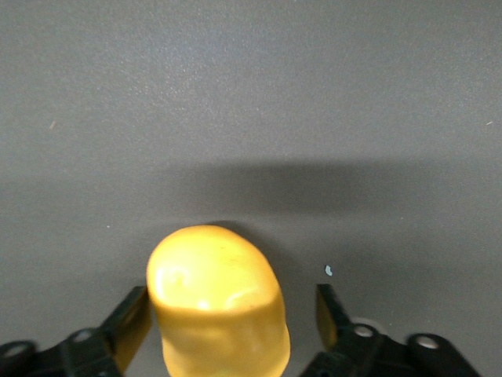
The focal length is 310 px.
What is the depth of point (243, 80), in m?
0.152
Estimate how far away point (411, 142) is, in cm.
15.9
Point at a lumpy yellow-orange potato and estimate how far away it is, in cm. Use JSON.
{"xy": [215, 294], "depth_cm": 12.1}
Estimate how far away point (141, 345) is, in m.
0.178
